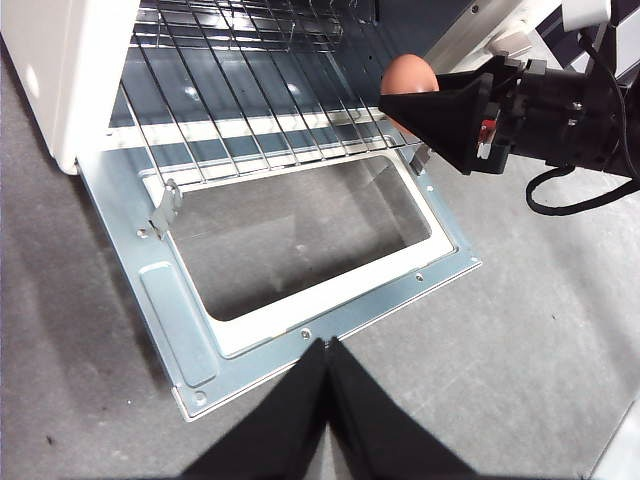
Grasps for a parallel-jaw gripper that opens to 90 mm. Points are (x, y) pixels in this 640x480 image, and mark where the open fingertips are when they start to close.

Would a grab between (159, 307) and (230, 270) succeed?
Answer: No

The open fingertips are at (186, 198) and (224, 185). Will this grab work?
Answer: No

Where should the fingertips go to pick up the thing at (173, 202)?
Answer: [[138, 226], [184, 211]]

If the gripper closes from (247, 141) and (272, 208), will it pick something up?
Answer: Yes

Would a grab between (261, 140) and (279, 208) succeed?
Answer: Yes

